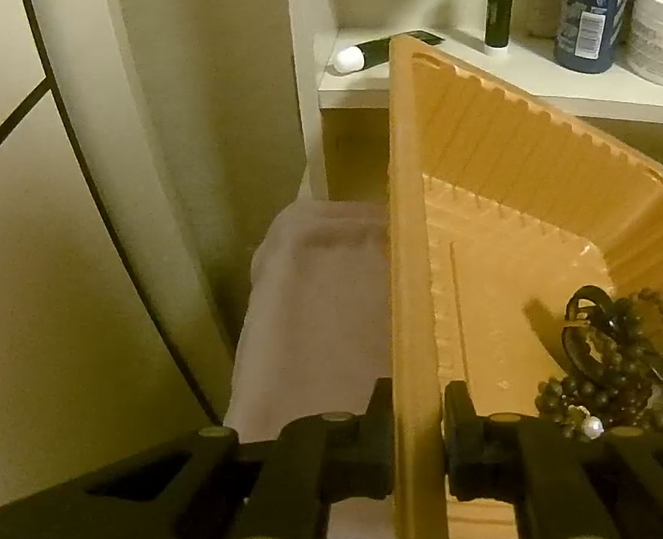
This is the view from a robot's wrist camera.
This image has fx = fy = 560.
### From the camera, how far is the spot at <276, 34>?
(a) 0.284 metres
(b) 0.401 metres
(b)

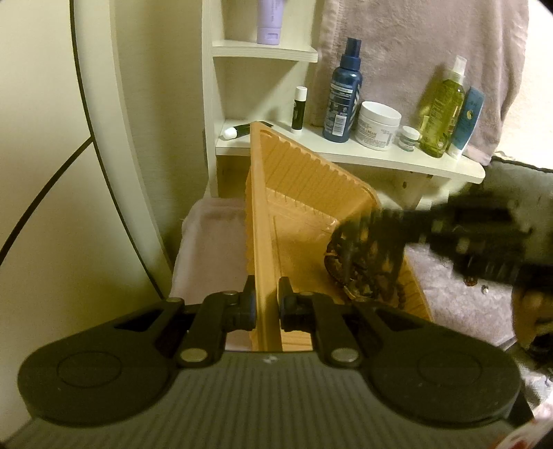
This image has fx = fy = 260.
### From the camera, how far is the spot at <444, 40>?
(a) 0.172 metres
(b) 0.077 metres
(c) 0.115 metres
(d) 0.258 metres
(d)

